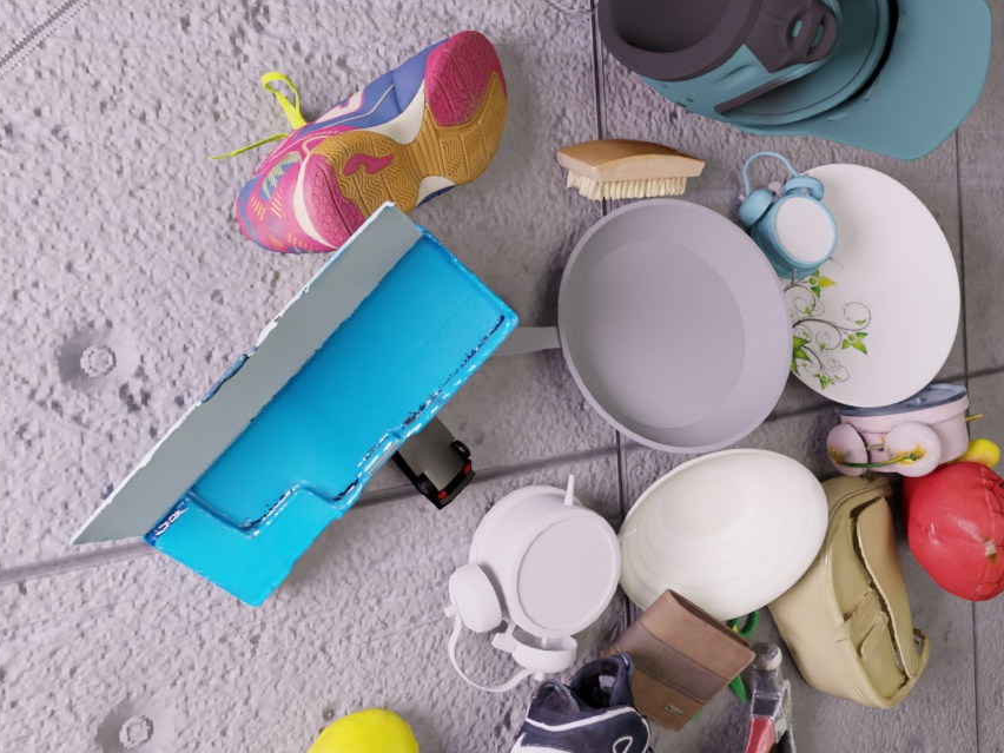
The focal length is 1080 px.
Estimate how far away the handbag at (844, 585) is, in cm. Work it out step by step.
Edge pixels: (829, 479), (886, 709)
Real size ~ 22.0 cm
Size in the image = sqrt((886 - 829)**2 + (709 - 479)**2) = 237 px
Depth = focal length * real size / size in the image = 1080 * 22.0 / 237 = 100.3 cm
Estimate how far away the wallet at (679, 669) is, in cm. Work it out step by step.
Edge pixels: (635, 708), (725, 624)
Real size ~ 10.0 cm
Size in the image = sqrt((725 - 635)**2 + (708 - 624)**2) = 123 px
Depth = focal length * real size / size in the image = 1080 * 10.0 / 123 = 87.8 cm
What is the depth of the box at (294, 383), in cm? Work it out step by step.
Edge pixels: (458, 259), (176, 561)
Real size ~ 24.0 cm
Size in the image = sqrt((458 - 176)**2 + (561 - 259)**2) = 413 px
Depth = focal length * real size / size in the image = 1080 * 24.0 / 413 = 62.8 cm
